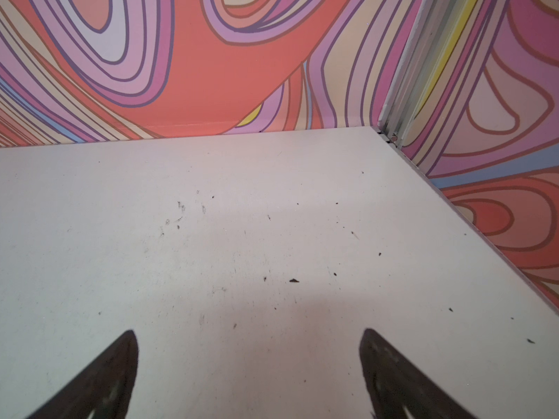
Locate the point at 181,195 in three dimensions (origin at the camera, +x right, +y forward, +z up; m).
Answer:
(-0.118, 0.266, 0.016)

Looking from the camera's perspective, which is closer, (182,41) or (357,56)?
(182,41)

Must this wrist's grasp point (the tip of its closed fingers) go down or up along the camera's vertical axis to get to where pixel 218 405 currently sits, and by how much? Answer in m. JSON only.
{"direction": "down", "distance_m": 0.063}

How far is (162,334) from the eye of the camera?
163 millimetres

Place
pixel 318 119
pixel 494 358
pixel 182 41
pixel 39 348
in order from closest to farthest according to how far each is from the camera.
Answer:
pixel 39 348 → pixel 494 358 → pixel 182 41 → pixel 318 119

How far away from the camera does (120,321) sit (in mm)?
165

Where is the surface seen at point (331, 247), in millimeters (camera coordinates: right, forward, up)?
(47, 232, -34)

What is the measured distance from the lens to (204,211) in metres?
0.251

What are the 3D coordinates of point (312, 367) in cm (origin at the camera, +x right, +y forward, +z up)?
(2.1, 16.1, -9.9)

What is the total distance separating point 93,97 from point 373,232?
43.2cm

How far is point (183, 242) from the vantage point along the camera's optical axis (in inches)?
8.69

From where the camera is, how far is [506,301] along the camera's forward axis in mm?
211

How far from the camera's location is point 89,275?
0.615ft

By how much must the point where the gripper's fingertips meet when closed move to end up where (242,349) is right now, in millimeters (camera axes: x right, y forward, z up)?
(-13, 70, -42)

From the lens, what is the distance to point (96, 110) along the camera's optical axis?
0.341 metres

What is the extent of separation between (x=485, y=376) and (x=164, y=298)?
8.98 inches

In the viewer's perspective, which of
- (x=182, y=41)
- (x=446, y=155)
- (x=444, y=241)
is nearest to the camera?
(x=444, y=241)

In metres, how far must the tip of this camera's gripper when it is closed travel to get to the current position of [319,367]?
0.093

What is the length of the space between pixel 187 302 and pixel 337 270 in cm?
13.0

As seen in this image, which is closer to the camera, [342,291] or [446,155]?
[342,291]

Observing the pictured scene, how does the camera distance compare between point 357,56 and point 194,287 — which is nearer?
point 194,287

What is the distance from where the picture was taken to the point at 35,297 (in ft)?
0.557

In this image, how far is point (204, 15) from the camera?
30.6 centimetres

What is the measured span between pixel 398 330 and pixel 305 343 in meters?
0.070

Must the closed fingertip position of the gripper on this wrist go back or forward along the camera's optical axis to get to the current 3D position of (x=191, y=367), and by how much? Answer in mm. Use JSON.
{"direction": "forward", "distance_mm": 59}

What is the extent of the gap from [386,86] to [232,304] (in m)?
0.413

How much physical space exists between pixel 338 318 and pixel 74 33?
45.1 cm
